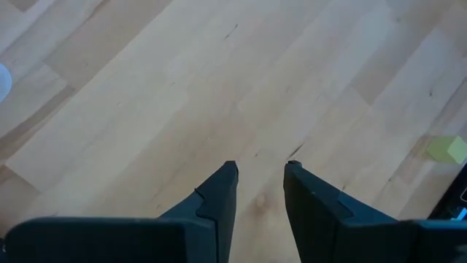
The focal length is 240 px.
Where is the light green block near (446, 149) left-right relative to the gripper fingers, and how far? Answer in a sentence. Taken left-right from the claw, the light green block near (446, 149) is located 11.5 inches right.
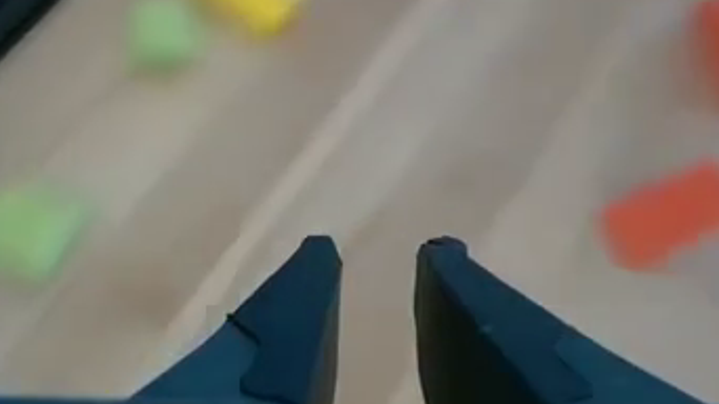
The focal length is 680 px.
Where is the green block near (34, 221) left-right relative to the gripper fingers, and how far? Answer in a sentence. Taken left-right from the claw, the green block near (34, 221) is located 4.9 inches left.
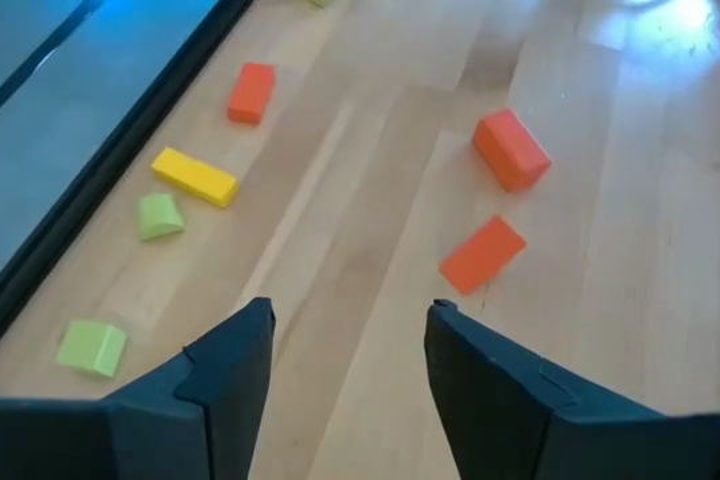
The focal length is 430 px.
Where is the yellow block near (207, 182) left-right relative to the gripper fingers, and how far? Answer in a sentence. Taken left-right from the claw, the yellow block near (207, 182) is located 3.7 inches left.
